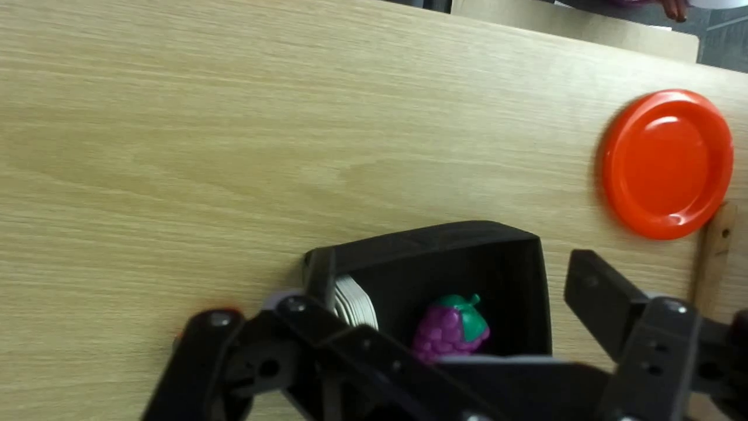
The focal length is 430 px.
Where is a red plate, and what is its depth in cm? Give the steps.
Location: (669, 164)
Edges: (630, 231), (699, 94)
Span in the image = sqrt((699 - 630)**2 + (231 - 94)**2) = 153 px
True span ~ 13.4 cm
Distance from the camera = focal length * true span / span in the image = 430 * 13.4 / 153 = 37.7 cm
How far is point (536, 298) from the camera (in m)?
0.332
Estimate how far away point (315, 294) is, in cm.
12.4
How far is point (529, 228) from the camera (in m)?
0.377
